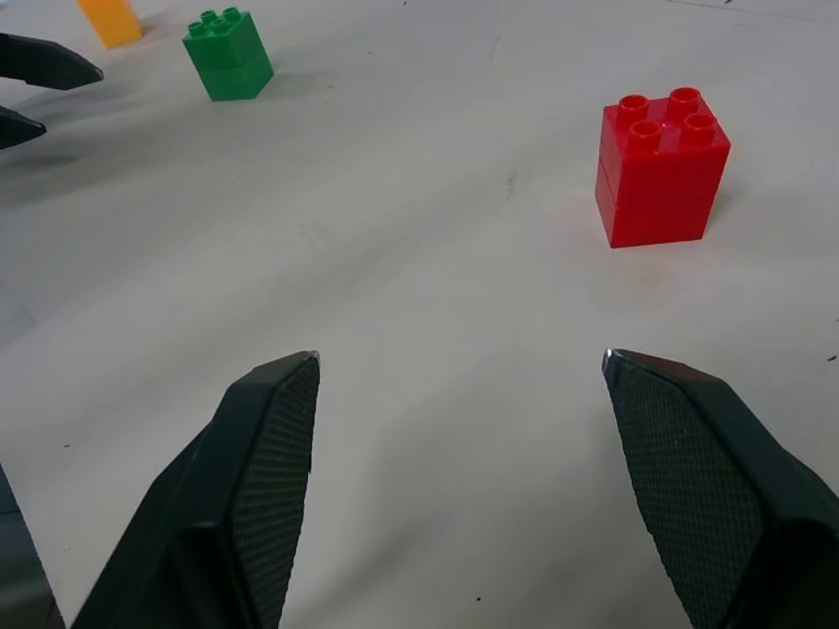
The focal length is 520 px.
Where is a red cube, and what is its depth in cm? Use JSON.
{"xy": [665, 147], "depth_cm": 15.1}
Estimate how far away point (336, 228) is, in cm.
20.9
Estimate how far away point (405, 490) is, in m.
0.127
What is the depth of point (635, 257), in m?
0.173
